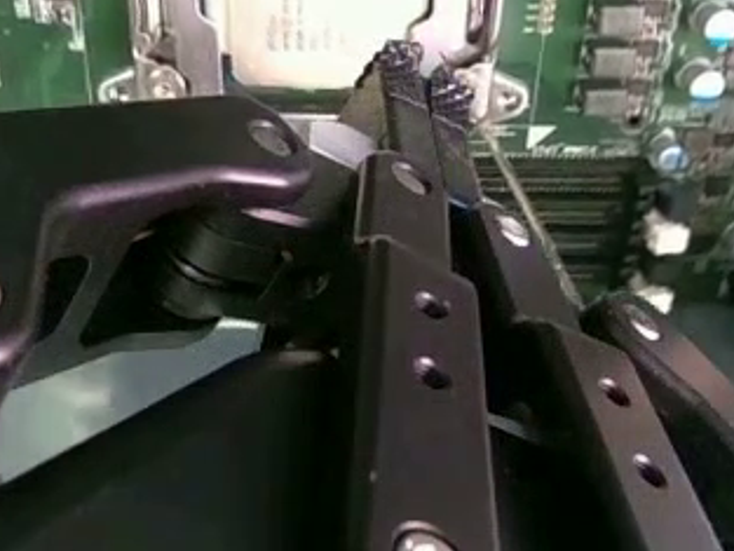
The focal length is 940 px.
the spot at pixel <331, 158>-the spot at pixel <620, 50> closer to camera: the spot at pixel <331, 158>
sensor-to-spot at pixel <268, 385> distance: 83 mm
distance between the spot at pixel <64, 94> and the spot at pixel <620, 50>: 131 mm
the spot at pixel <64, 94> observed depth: 217 mm
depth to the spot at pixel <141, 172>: 93 mm
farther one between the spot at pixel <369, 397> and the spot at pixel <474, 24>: the spot at pixel <474, 24>
